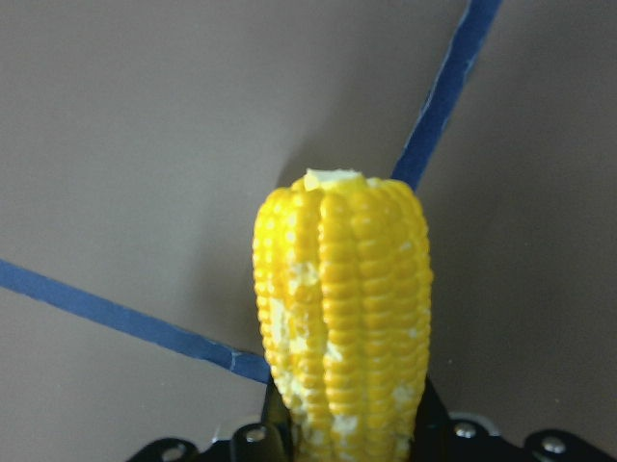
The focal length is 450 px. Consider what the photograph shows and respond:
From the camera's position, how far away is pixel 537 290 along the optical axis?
165 millimetres

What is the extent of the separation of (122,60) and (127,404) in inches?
5.06

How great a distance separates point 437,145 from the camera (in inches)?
6.12

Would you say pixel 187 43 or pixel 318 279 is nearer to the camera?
pixel 318 279

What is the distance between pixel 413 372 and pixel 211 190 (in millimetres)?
91

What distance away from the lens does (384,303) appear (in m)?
0.109

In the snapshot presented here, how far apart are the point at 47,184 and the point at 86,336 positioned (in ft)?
0.191

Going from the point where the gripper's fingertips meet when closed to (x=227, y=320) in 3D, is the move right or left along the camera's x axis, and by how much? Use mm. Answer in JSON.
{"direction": "left", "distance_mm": 44}

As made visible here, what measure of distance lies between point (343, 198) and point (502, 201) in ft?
0.251

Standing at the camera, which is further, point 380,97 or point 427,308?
point 380,97

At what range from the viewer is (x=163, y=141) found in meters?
0.156

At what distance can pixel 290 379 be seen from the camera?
4.59 inches

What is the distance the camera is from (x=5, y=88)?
0.152 metres

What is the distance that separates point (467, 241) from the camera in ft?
0.530

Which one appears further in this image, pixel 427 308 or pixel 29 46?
pixel 29 46

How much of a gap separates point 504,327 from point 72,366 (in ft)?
0.542

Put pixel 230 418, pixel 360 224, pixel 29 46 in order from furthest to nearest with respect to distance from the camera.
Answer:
pixel 230 418 > pixel 29 46 > pixel 360 224

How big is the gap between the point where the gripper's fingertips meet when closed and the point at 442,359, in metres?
0.040

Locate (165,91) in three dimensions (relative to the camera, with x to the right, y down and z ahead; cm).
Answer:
(-5.0, -4.8, 15.2)

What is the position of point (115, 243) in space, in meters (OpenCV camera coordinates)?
(-0.071, 0.004, 0.163)

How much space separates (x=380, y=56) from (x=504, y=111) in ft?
0.152

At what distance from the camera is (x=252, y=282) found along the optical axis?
0.544 ft

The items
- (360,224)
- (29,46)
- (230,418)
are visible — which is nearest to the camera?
(360,224)

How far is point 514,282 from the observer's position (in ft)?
0.538

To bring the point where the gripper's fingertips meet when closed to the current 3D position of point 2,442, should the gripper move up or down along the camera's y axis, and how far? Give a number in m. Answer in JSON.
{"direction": "down", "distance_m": 0.027}

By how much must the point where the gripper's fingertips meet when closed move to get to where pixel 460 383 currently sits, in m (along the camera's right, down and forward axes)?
(0.045, 0.001, 0.012)

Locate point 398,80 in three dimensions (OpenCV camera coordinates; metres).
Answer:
(0.030, -0.052, 0.151)
